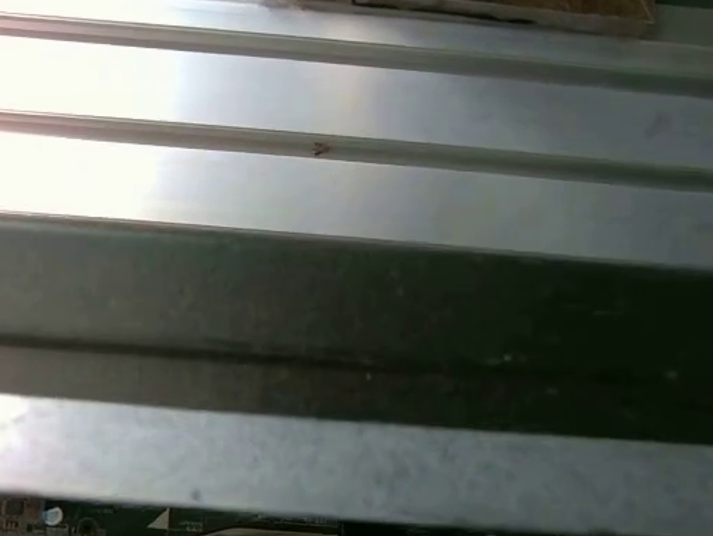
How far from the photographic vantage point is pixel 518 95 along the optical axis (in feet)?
0.757

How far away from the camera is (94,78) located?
0.220 m

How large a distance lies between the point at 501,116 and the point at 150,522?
0.195 meters

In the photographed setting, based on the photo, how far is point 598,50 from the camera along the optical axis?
9.28 inches

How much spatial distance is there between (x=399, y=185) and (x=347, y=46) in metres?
0.060

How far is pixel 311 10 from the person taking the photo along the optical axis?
23.1 cm

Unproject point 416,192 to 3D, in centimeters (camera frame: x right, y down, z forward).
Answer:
(2.3, -2.9, 22.1)

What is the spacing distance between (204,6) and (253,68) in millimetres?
33

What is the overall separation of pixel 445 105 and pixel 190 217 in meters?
0.109

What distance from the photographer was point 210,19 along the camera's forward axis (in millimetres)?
227

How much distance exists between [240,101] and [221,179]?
32 mm

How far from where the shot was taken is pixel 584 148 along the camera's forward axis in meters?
0.228

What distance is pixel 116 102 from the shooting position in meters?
0.219

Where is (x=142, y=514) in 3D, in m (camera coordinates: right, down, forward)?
(-0.069, 0.079, 0.172)

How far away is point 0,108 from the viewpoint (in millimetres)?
214

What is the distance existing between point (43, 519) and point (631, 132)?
0.256 meters

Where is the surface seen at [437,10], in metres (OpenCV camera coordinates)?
(0.032, -0.103, 0.232)

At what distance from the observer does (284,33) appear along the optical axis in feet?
0.748
